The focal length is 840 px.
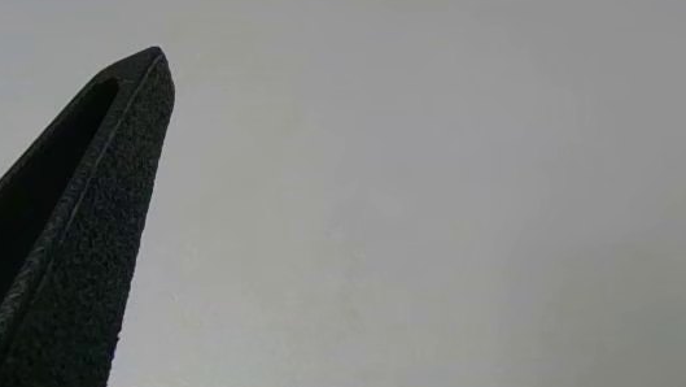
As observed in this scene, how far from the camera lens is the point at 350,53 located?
316 mm

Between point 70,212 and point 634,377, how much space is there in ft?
0.57

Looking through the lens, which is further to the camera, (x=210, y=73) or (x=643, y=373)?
(x=210, y=73)

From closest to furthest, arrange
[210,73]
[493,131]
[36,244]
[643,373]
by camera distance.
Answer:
[36,244] → [643,373] → [493,131] → [210,73]

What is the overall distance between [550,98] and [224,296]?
5.07 inches

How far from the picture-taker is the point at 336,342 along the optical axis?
0.24 m

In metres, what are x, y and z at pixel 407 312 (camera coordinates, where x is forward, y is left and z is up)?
(0.244, -0.019, -0.033)

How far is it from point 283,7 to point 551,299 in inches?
6.63

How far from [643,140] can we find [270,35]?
14.8 centimetres

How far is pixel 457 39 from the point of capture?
1.030 feet

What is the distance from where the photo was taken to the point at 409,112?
0.29 m

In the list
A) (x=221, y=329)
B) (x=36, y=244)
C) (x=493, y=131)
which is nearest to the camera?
(x=36, y=244)

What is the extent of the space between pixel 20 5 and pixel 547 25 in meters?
0.22

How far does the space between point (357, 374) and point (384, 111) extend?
0.328 feet

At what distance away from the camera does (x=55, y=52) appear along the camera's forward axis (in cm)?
34.0

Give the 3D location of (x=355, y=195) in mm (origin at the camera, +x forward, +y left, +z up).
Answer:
(274, -5, 0)

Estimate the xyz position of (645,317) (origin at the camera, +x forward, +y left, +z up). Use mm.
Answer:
(231, -85, -35)

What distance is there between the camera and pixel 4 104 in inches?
12.78

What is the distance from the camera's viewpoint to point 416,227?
0.859 ft

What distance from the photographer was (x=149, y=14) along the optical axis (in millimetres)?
347

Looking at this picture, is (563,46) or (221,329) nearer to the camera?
(221,329)

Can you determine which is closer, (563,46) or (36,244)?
(36,244)

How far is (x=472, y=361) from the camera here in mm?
232
